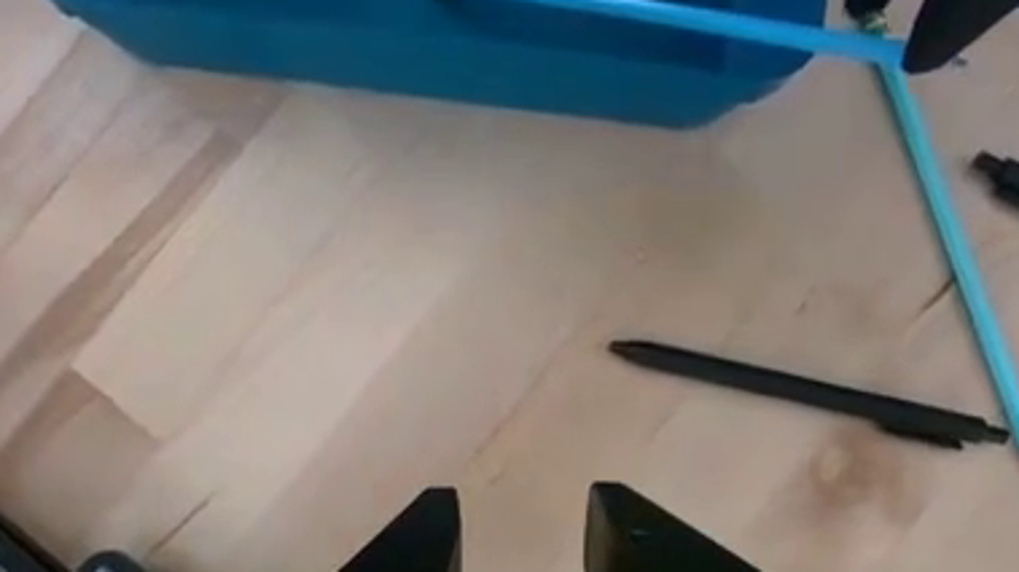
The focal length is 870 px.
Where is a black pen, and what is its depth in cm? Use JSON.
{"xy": [942, 428], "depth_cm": 31.1}
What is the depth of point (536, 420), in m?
0.32
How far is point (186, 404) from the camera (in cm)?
32.9
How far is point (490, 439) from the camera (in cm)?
32.5
